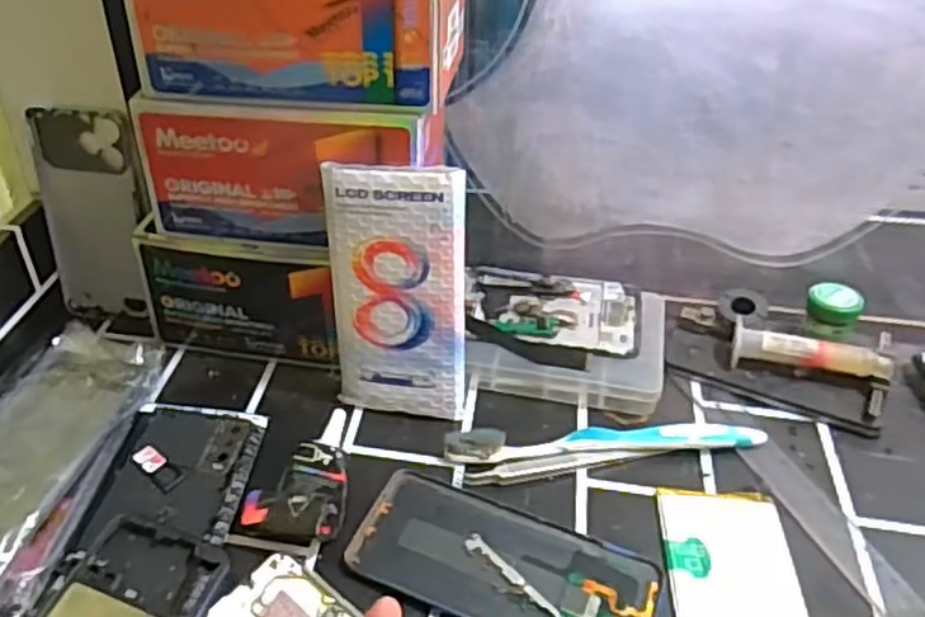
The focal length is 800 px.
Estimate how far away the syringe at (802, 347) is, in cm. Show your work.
Endpoints: (730, 344), (893, 361)
True size ≈ 10.3 cm
Apparent size = √((893 − 730)² + (361 − 344)²) = 164 px
Depth = focal length × true size ÷ apparent size = 800 × 10.3 ÷ 164 = 50.2 cm
